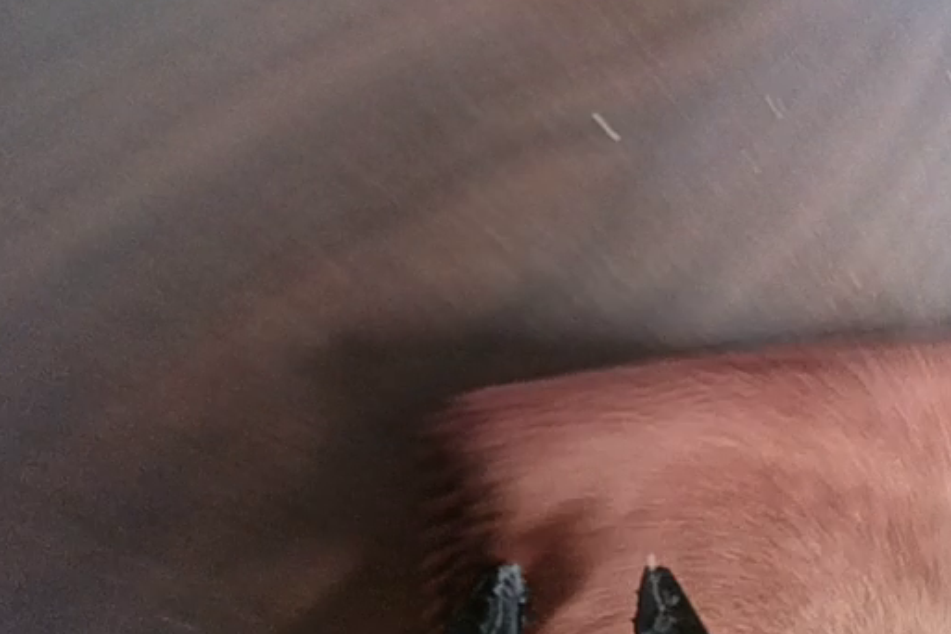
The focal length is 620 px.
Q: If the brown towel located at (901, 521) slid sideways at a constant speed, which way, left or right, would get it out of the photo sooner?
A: right
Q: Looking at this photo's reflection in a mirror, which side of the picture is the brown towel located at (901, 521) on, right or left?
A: left
